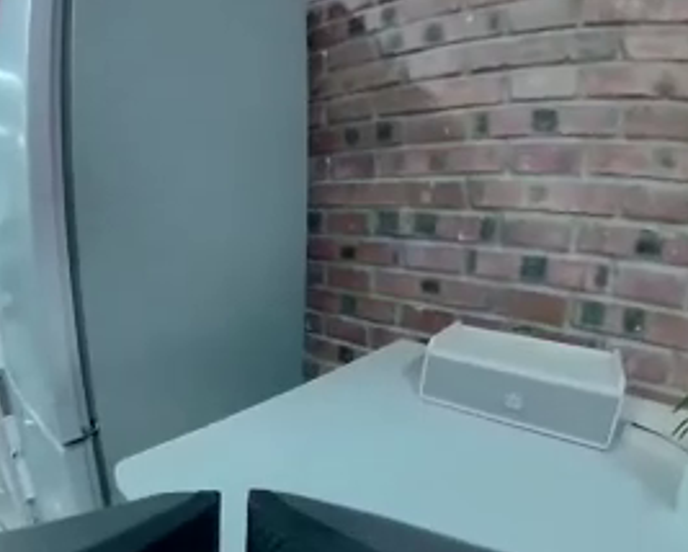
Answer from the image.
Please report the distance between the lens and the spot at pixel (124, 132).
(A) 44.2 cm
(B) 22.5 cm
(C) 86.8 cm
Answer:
(A)
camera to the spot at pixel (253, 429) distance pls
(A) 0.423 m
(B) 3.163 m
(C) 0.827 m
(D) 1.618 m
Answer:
(A)
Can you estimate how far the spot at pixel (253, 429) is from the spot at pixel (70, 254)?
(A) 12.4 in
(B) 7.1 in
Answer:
(A)
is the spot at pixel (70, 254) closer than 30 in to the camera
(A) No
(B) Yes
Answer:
(B)
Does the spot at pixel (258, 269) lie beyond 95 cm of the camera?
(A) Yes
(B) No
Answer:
(B)
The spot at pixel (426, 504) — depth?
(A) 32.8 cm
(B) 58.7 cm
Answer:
(A)
